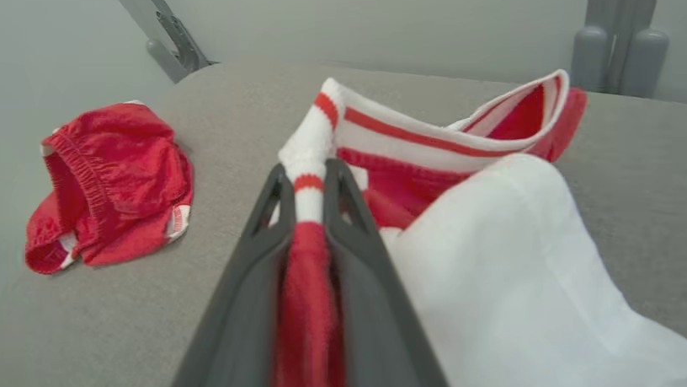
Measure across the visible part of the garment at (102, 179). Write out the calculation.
True span: about 15.6 cm
Edge pixels: (92, 110), (116, 262)
Span in the image = sqrt((116 - 92)^2 + (262 - 110)^2) = 154 px
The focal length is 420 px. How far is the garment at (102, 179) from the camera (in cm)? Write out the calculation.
Depth = focal length * true span / span in the image = 420 * 15.6 / 154 = 42.5 cm
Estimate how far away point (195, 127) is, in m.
0.517
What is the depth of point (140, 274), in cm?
38.3
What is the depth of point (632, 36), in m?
0.525
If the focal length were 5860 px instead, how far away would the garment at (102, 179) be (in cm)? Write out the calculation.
Depth = focal length * true span / span in the image = 5860 * 15.6 / 154 = 593.6 cm
